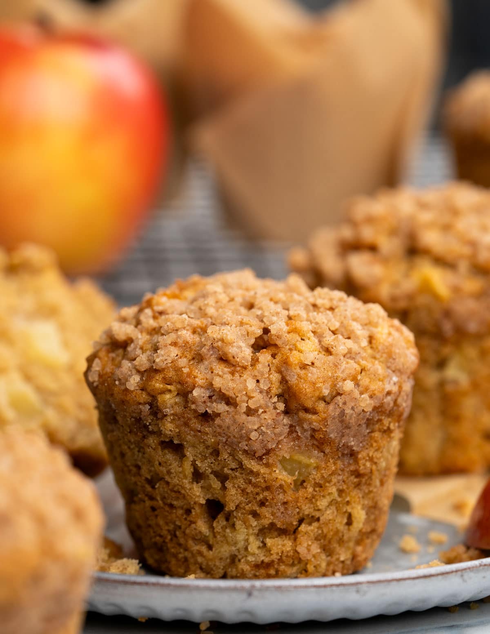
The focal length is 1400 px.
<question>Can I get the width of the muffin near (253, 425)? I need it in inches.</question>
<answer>2.8</answer>
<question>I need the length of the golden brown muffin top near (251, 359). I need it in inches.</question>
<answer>2.8</answer>
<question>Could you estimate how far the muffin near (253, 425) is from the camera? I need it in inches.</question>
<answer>11.6</answer>
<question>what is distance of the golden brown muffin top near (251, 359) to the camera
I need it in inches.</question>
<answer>11.9</answer>
